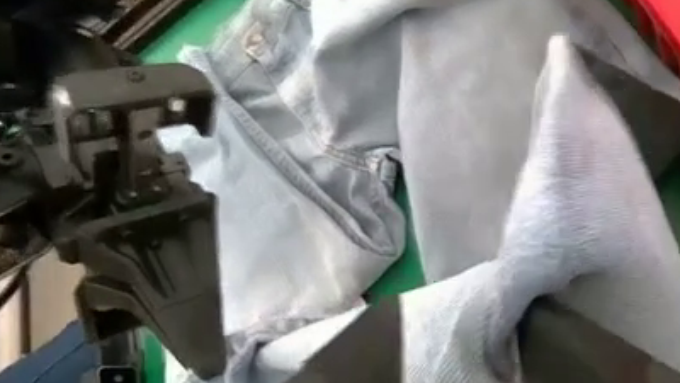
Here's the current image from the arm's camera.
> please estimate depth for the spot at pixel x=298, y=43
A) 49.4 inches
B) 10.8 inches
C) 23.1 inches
C) 23.1 inches
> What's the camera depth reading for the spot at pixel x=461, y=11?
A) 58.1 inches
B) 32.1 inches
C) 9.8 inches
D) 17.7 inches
D) 17.7 inches
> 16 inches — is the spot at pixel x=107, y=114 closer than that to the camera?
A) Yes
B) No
A) Yes
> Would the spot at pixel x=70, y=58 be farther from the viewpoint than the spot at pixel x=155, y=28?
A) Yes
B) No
B) No
